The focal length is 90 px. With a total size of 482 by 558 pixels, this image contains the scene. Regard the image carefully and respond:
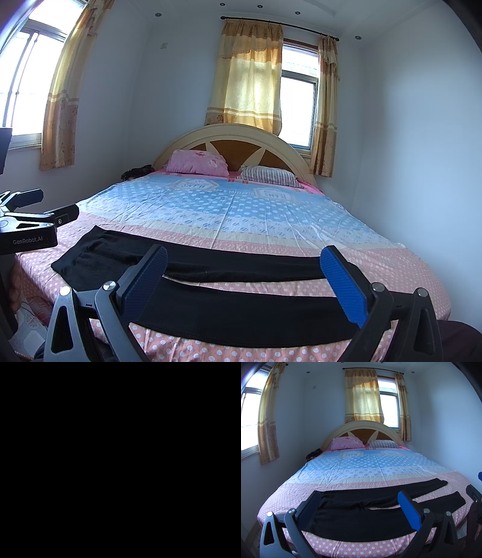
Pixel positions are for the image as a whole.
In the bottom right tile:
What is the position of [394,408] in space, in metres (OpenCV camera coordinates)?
(0.859, -1.380, 1.805)

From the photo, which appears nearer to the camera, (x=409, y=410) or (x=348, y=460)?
(x=348, y=460)

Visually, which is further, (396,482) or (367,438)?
(367,438)

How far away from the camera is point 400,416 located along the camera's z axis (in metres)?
1.75

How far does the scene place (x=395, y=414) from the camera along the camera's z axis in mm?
1864

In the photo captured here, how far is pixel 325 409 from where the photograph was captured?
1722mm

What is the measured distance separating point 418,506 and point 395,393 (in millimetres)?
2565

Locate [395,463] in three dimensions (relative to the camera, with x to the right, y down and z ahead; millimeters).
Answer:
(370, -19, 880)

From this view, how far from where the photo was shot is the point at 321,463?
0.98 metres

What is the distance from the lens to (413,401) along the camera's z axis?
1600mm

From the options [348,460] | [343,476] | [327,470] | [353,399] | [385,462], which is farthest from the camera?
[353,399]

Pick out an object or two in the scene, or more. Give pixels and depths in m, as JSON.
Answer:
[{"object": "headboard", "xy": [363, 426], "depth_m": 1.832}]

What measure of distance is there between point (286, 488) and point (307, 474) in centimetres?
23.7

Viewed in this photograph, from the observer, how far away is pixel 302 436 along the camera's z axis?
1.83 metres

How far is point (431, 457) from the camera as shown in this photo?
1.69 m

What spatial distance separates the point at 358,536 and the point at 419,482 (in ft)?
1.62

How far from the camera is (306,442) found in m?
1.95

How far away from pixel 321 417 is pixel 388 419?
1.56m
